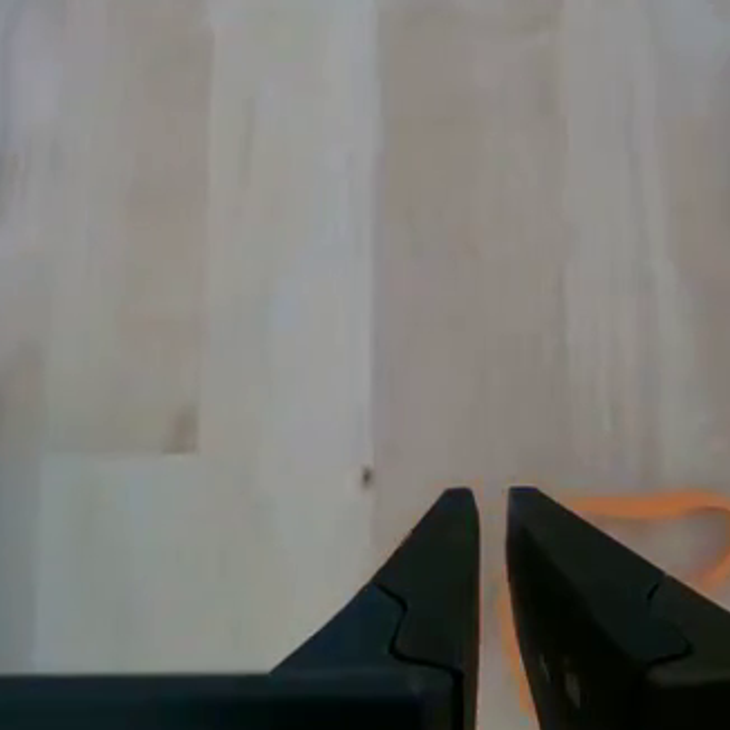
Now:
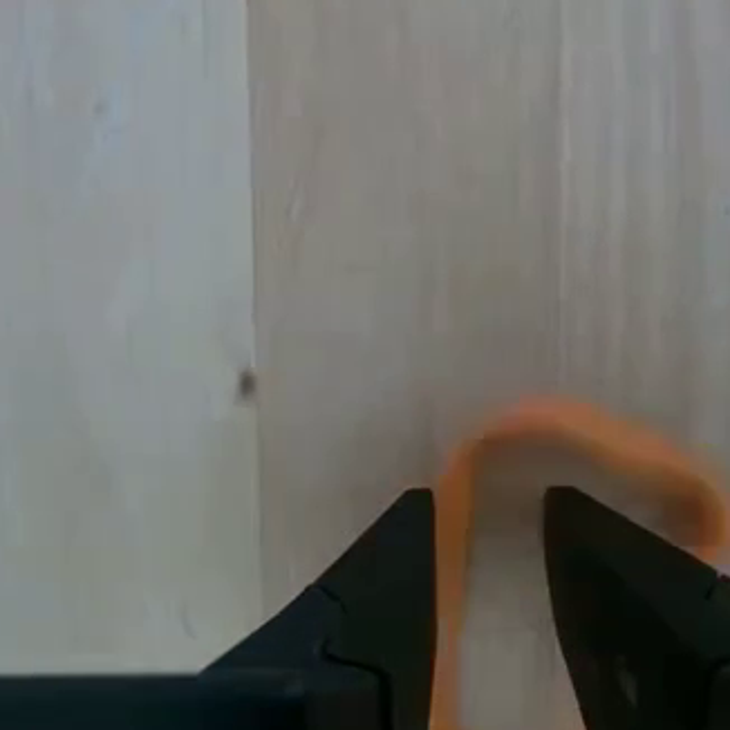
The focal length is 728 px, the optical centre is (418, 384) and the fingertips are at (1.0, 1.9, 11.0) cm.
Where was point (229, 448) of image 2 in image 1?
[354, 520]
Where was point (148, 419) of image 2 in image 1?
[301, 501]
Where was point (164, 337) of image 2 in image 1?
[314, 446]
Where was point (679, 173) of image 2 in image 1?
[643, 350]
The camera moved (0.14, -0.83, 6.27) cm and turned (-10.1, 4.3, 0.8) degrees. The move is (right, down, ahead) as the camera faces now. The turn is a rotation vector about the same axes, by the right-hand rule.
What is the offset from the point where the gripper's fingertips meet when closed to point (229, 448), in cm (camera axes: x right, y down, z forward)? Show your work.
Match in image 1: (354, 520)
Lens distortion: small
Without the rotation = (354, 520) rotated by (10.1, -4.3, -0.8) degrees = (301, 392)
Shift in x = 301 - 229 = 72 px
Pixels from centre = 301 - 418 = -117 px
Depth = (focal length * move right - pixels from centre * move ahead) / shift = (728 * 0.14 - (-117) * 6.27) / 72 = (101.92 - (-733.59)) / 72 = 835.51 / 72 = 11.6 cm
Right of the camera = (x - centre x) * depth / focal length = (229 - 418) * 11.6 / 728 = -3.0 cm
Down from the camera = (y - centre y) * depth / focal length = (448 - 384) * 11.6 / 728 = 1.0 cm
Offset = (right, down, depth) - fingertips = (-3.0, 1.0, 11.6) - (1.0, 1.9, 11.0) = (-4.0, -0.9, 0.6) cm
Between the fingers? maybe
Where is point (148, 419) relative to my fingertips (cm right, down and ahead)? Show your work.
Match in image 1: (301, 501)
Lens distortion: small
Without the rotation = (301, 501) rotated by (10.1, -4.3, -0.8) degrees = (247, 374)
Shift in x = 247 - 148 = 99 px
Pixels from centre = 247 - 418 = -171 px
Depth = (focal length * move right - pixels from centre * move ahead) / shift = (728 * 0.14 - (-171) * 6.27) / 99 = (101.92 - (-1072.17)) / 99 = 1174.09 / 99 = 11.9 cm
Right of the camera = (x - centre x) * depth / focal length = (148 - 418) * 11.9 / 728 = -4.4 cm
Down from the camera = (y - centre y) * depth / focal length = (419 - 384) * 11.9 / 728 = 0.6 cm
Offset = (right, down, depth) - fingertips = (-4.4, 0.6, 11.9) - (1.0, 1.9, 11.0) = (-5.4, -1.3, 0.9) cm
Between the fingers? no
